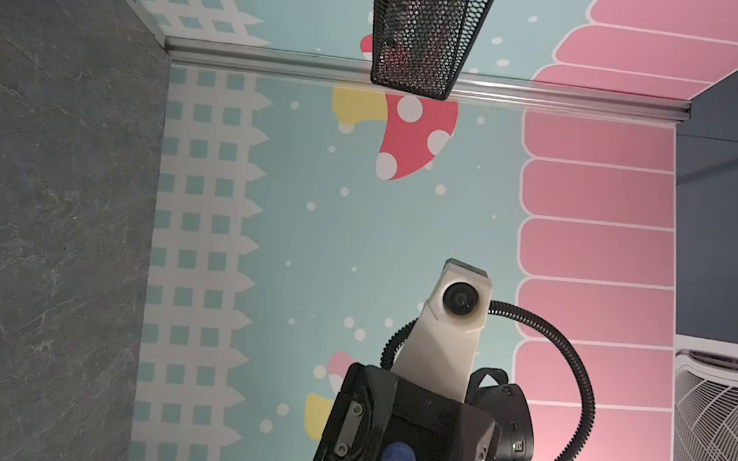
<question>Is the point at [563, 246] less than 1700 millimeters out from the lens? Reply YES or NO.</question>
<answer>YES</answer>
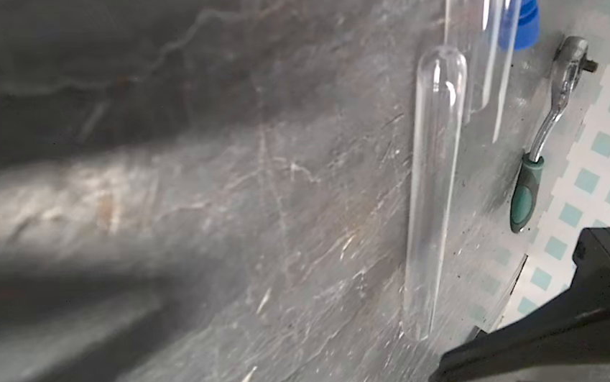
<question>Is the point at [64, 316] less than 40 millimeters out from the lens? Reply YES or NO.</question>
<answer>NO</answer>
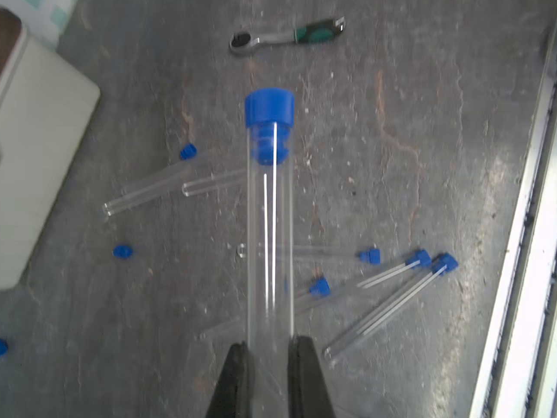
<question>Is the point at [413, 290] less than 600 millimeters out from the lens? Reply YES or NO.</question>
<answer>YES</answer>
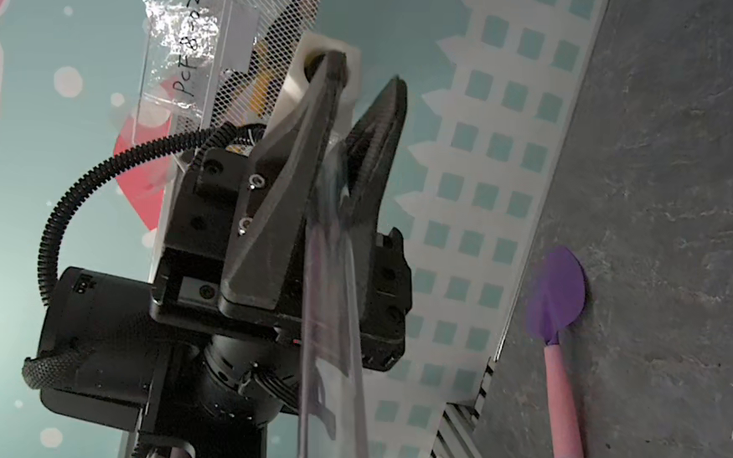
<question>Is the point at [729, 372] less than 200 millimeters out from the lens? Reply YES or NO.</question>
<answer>NO</answer>
